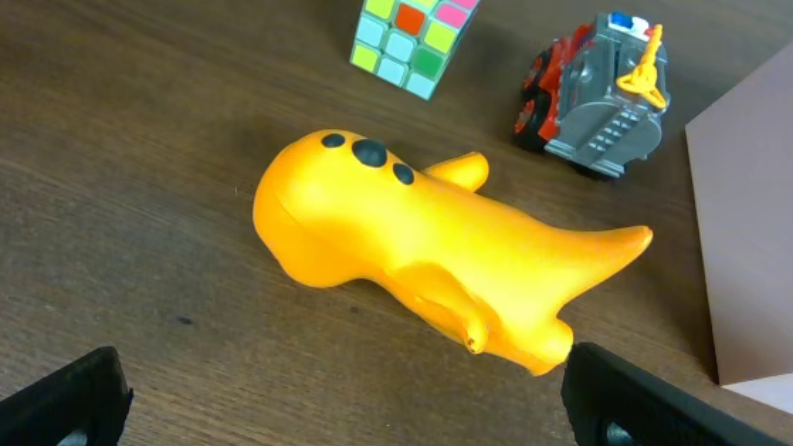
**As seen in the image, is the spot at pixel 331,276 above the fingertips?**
yes

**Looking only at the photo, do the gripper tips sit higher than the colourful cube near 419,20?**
no

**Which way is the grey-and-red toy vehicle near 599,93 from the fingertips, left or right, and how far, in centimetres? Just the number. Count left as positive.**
-12.2

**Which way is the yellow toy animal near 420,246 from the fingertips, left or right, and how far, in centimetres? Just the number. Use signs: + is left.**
-2.6

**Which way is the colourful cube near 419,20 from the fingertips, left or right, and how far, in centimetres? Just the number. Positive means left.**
-3.8

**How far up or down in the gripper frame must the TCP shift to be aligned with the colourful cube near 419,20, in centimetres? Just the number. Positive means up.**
+5.3

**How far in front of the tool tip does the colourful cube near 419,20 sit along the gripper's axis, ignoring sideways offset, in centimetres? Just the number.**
19.9

